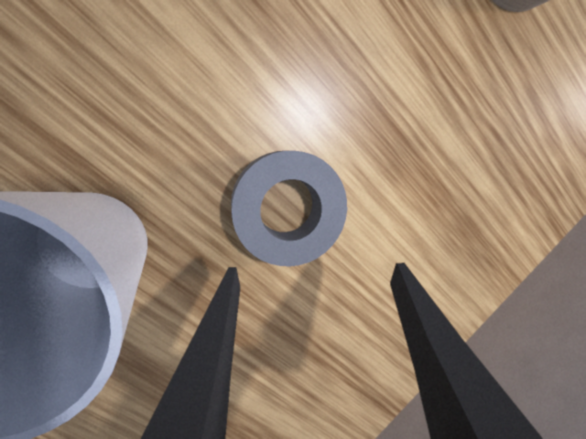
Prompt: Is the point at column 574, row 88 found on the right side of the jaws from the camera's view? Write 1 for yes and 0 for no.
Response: 1

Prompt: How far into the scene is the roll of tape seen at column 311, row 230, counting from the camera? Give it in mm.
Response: 166

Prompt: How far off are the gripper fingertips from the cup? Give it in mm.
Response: 119

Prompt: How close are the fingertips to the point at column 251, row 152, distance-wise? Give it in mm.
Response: 77

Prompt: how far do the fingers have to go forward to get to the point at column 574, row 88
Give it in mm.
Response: 120

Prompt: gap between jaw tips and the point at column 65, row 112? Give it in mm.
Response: 137

